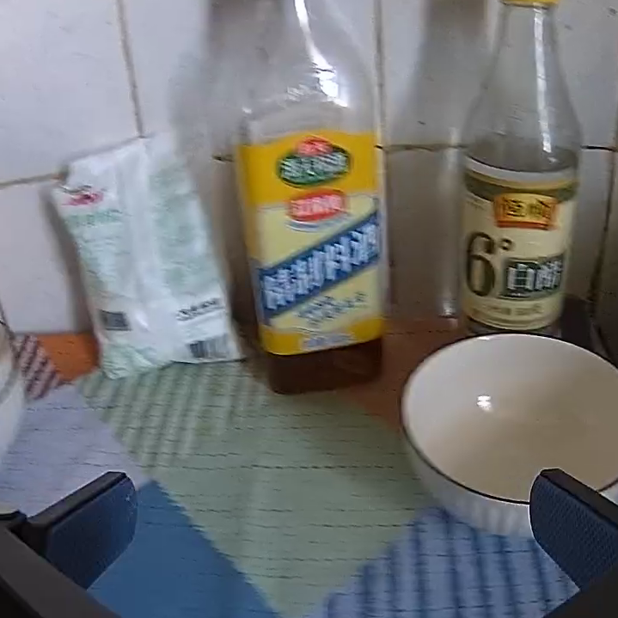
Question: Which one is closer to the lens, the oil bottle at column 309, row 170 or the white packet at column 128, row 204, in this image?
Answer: The oil bottle.

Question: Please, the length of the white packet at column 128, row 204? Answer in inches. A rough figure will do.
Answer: 6 inches.

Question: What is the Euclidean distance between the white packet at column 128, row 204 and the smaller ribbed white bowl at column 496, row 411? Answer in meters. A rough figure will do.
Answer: 0.25 meters.

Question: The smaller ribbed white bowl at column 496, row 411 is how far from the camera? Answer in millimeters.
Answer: 330 millimeters.

